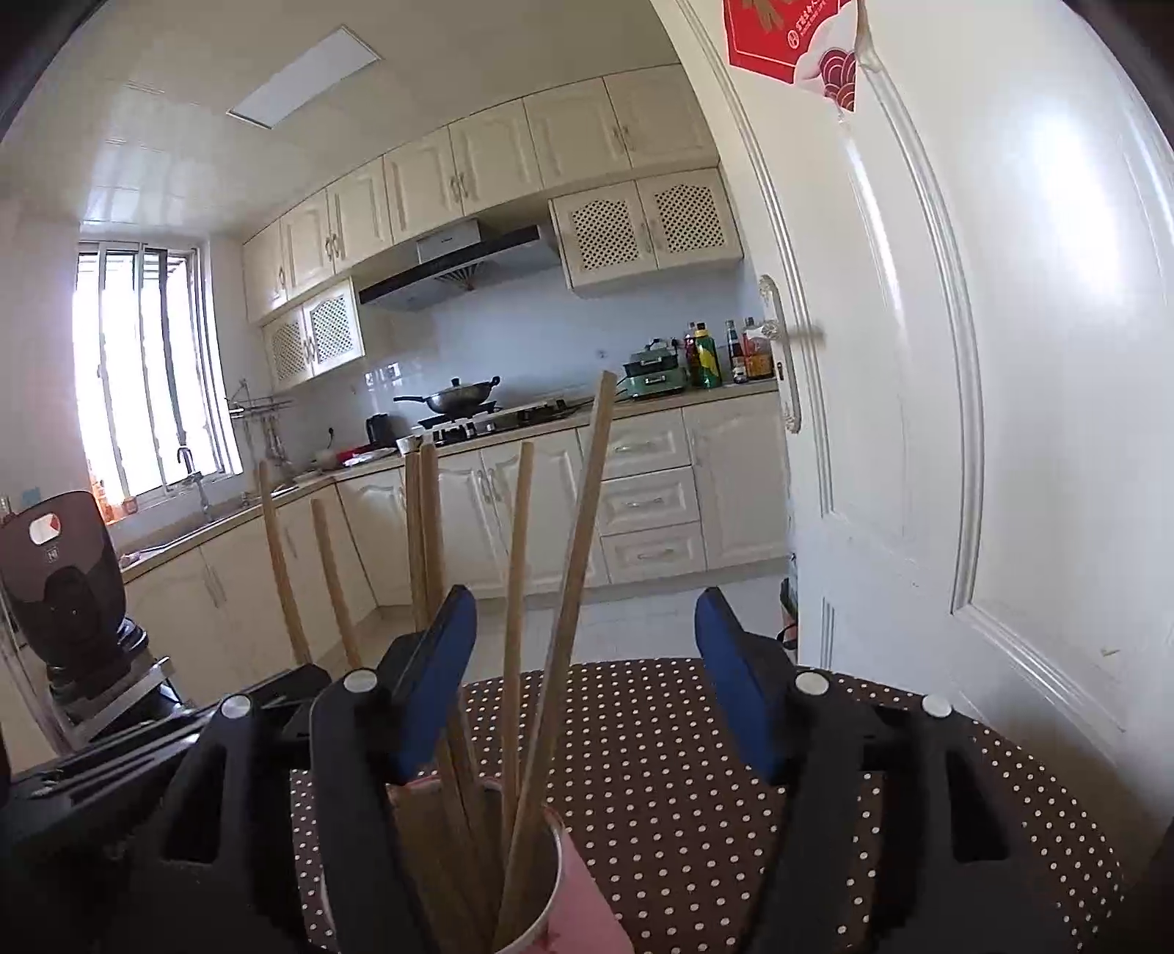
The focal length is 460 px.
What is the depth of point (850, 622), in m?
0.571
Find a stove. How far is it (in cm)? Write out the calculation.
Location: (450, 432)
Endpoints: (431, 432), (567, 401)
Size in pixels = √((567 − 431)² + (432 − 401)²) = 139 px
Real size ≈ 62.9 cm
Depth = focal length × real size / size in pixels = 460 × 62.9 / 139 = 208.2 cm
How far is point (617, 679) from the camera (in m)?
0.329
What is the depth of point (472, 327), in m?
2.116
